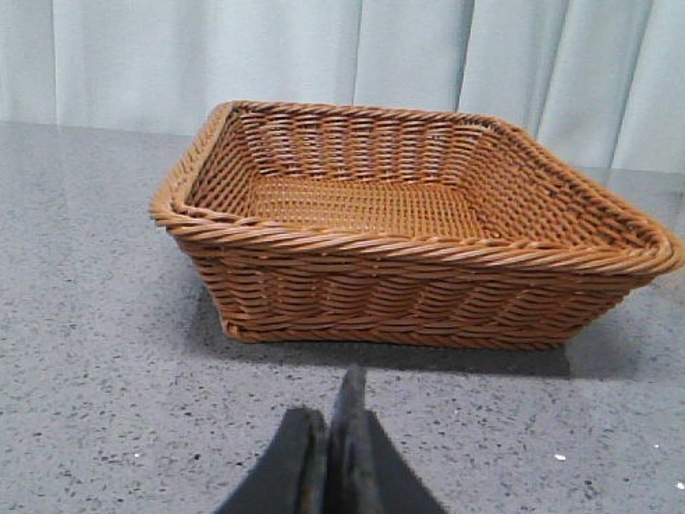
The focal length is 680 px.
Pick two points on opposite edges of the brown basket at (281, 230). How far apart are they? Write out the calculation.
Physical span ≈ 23.3 cm
Edges: (154, 218), (672, 234)
Span in the image = √((672 − 154)² + (234 − 218)²) = 518 px
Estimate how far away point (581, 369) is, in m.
0.332
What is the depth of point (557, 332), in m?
0.330
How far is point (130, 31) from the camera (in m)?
0.704
